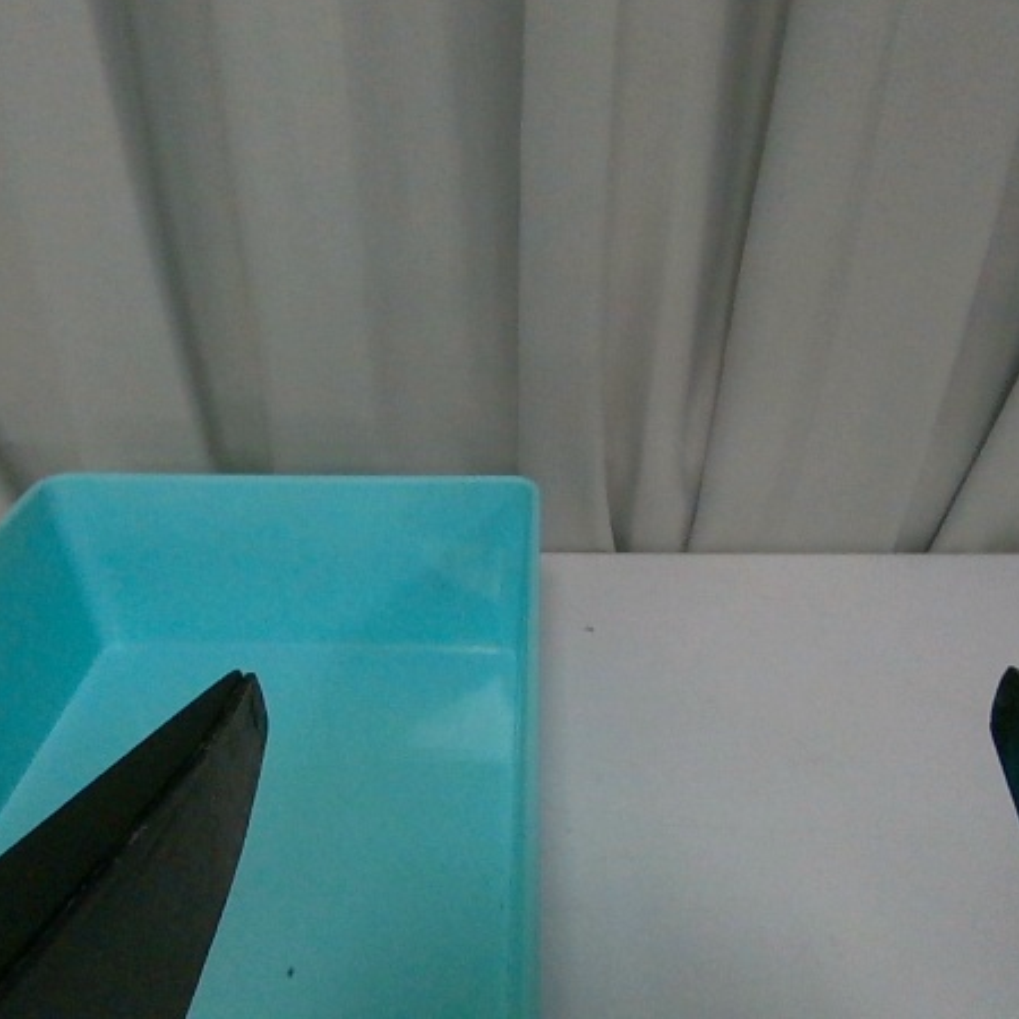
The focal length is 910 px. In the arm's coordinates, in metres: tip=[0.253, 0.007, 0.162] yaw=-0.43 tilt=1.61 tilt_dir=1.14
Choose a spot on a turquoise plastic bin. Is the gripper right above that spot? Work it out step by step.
Turquoise plastic bin: pixel (377, 601)
Where the gripper would land: below the image
Gap right in the image ≈ -0.080 m
Gap up in the image ≈ 0.290 m
Image right, in the arm's axes = (cos(yaw), sin(yaw)) = (cos(-0.43), sin(-0.43)) = (0.909, -0.417)
Image up, in the arm's axes = (-sin(yaw), cos(yaw)) = (0.417, 0.909)
Move = gap right · image right + gap up · image up = -0.080 · (0.909, -0.417) + 0.290 · (0.417, 0.909) = (0.048, 0.297) m
Goal = tip + move = (0.253, 0.007) + (0.048, 0.297) = (0.301, 0.304) m
Length of the move = √(0.048² + 0.297²) = 0.301 m
Lined up (within 0.02 m)? 0.301 ≥ 0.02, so no
